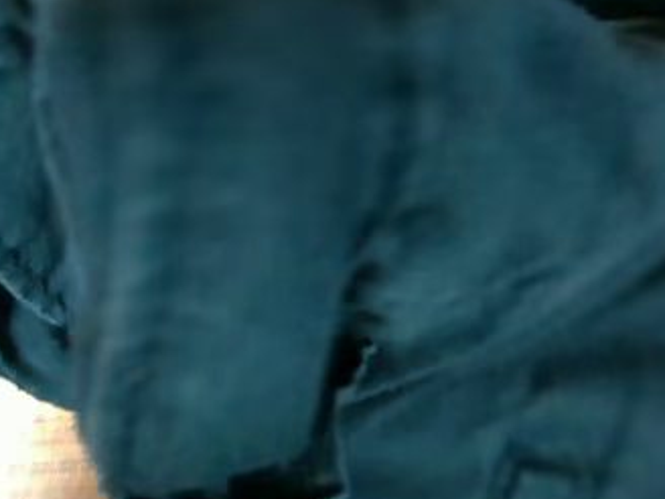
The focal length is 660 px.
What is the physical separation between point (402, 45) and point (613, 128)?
48 millimetres

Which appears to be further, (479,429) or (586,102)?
(479,429)

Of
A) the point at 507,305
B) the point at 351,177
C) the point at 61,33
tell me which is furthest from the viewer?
the point at 507,305

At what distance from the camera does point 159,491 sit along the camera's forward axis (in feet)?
0.231

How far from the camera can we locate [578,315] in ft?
0.472

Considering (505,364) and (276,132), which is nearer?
(276,132)

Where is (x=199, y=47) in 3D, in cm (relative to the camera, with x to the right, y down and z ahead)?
(-1.7, -2.6, 8.1)

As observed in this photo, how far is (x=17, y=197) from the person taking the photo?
0.084m

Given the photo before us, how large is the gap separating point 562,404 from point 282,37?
0.104 m

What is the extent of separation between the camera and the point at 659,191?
0.443 feet

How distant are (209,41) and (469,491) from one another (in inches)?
4.49

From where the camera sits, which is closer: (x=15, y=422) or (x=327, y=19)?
(x=327, y=19)

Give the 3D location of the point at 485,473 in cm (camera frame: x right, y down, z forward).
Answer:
(3.2, 4.8, 15.0)

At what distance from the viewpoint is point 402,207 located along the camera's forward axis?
10.6cm

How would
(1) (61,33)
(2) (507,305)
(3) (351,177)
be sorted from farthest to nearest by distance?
(2) (507,305) → (3) (351,177) → (1) (61,33)

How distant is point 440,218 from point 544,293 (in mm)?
34

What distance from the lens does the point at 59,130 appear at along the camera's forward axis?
3.11 inches

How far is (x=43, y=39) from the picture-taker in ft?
0.247

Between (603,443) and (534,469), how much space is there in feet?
0.054

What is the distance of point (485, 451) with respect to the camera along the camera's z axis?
148 mm

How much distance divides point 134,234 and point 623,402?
118mm

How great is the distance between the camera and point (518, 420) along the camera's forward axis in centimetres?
14.7

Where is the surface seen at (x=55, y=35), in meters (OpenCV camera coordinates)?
(-0.034, -0.026, 0.075)
